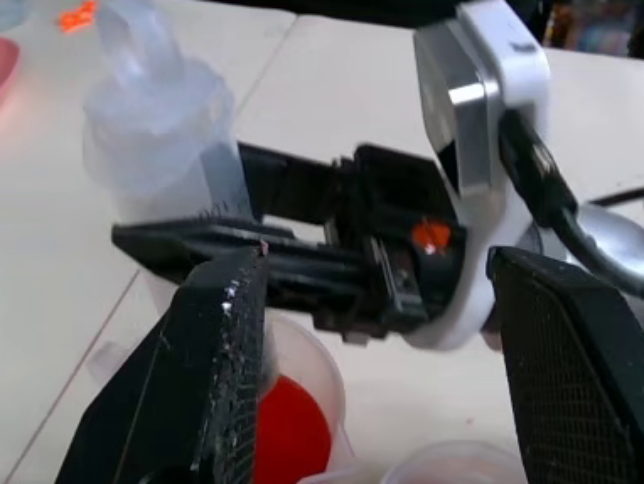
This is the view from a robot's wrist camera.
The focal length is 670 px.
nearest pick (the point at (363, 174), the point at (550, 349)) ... the point at (550, 349)
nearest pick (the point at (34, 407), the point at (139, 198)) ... the point at (139, 198)
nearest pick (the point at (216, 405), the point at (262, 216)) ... the point at (216, 405)
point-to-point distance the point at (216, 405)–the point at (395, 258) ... 6 in
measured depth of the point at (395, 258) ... 8 in
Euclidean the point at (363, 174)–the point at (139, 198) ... 3 in
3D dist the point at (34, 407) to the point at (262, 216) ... 8 in
